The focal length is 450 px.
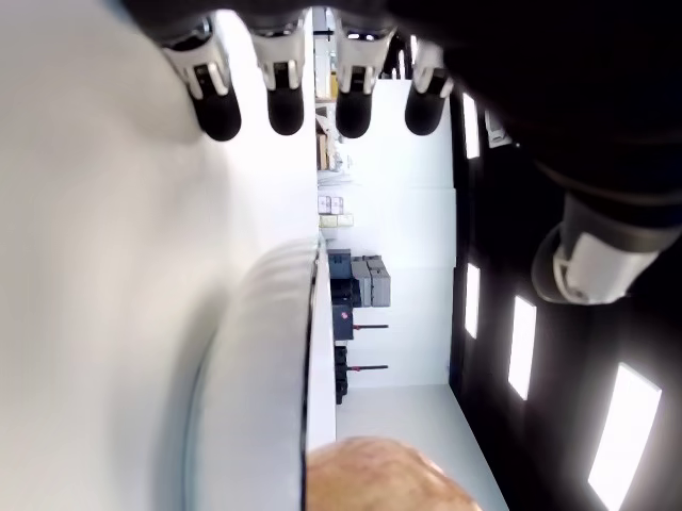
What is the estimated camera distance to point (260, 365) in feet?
0.310

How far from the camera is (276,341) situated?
0.099 m

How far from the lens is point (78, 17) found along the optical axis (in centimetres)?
5.7

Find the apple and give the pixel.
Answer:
[384,473]

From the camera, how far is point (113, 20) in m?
0.070
